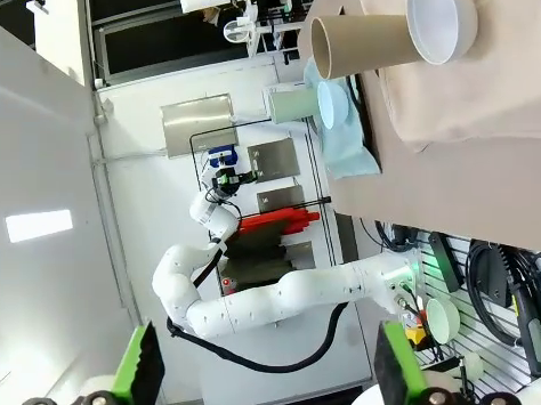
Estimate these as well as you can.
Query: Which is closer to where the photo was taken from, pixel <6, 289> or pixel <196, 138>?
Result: Pixel <6, 289>.
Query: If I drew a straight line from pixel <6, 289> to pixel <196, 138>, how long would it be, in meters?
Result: 2.68m.
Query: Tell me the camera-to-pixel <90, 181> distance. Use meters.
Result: 4.12m.
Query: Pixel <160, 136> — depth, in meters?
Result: 4.51m.
